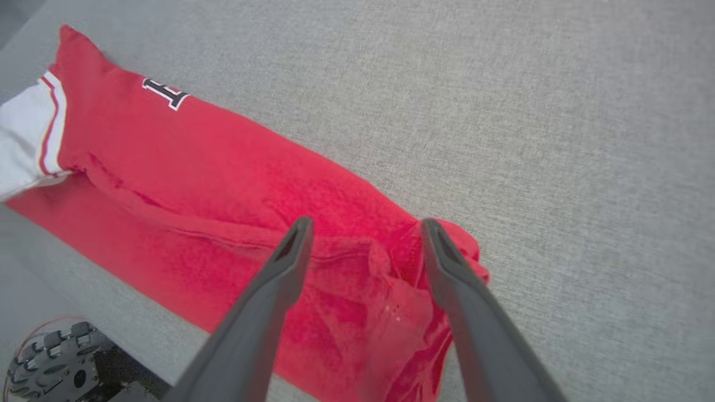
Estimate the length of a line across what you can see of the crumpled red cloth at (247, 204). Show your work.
Real size ≈ 13.3 cm
Edges: (180, 316), (287, 139)
Size in the image = sqrt((287 - 180)^2 + (316 - 139)^2) = 207 px
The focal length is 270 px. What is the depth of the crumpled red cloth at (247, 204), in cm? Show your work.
Depth = focal length * real size / size in the image = 270 * 13.3 / 207 = 17.3 cm
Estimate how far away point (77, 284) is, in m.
0.213
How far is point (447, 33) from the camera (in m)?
0.193
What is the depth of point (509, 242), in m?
0.143
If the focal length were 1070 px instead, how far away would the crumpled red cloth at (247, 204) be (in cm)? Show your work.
Depth = focal length * real size / size in the image = 1070 * 13.3 / 207 = 68.7 cm
